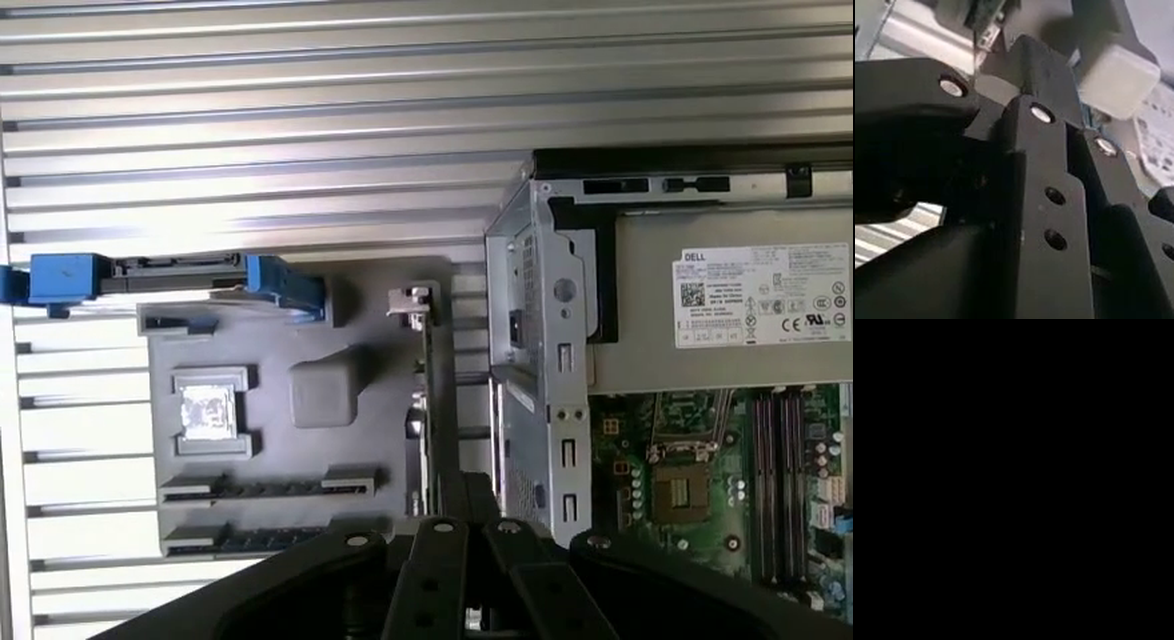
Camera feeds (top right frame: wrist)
Operator: Give me the direct distance from the surface at (1080,0) to the surface at (1025,211).
[a] 24.8 cm
[b] 90.4 cm
[c] 47.4 cm
Robot: a
Operator: Of the surface at (1025,211) and the surface at (997,104), which is a longer way from the camera?
[a] the surface at (1025,211)
[b] the surface at (997,104)
Robot: b
Operator: How far is the surface at (997,104) to the surface at (887,287)?
[a] 20.3 cm
[b] 3.5 cm
[c] 11.3 cm
[d] 6.3 cm
Robot: d
